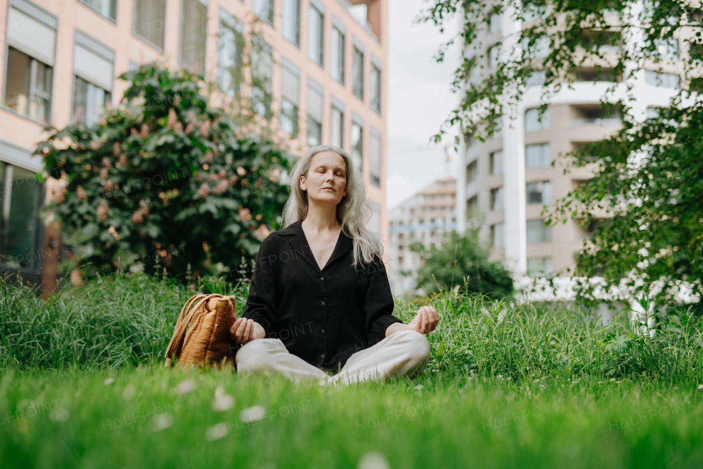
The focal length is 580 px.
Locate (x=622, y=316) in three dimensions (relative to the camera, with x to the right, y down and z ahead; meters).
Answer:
(2.39, 0.73, 5.10)

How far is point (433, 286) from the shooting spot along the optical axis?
15.3m

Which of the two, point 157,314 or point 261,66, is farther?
point 261,66

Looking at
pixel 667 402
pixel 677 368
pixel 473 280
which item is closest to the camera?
pixel 667 402

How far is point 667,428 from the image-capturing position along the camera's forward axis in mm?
2078

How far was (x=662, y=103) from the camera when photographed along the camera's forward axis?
3712cm

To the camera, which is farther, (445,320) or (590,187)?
(590,187)

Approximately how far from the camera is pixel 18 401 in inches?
88.7

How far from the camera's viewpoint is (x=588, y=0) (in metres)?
6.31

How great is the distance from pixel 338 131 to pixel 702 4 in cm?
2300

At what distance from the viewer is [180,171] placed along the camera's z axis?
8.00 meters

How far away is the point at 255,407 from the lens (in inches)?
80.1

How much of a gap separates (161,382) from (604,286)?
5401 mm

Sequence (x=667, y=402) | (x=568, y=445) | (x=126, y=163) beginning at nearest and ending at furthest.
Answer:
(x=568, y=445), (x=667, y=402), (x=126, y=163)

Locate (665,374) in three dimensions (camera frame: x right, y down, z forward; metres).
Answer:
(2.18, 0.97, 4.02)

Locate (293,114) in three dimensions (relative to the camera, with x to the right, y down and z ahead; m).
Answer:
(-1.42, -2.93, 14.15)

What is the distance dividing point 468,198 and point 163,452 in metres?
50.8

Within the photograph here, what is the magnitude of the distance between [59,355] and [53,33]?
39.6 ft

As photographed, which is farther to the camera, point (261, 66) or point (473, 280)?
point (473, 280)

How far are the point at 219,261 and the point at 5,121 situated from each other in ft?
26.1

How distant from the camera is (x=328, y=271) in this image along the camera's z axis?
12.9 feet

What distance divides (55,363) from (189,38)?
51.6 feet

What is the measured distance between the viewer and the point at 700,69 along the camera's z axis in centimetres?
662
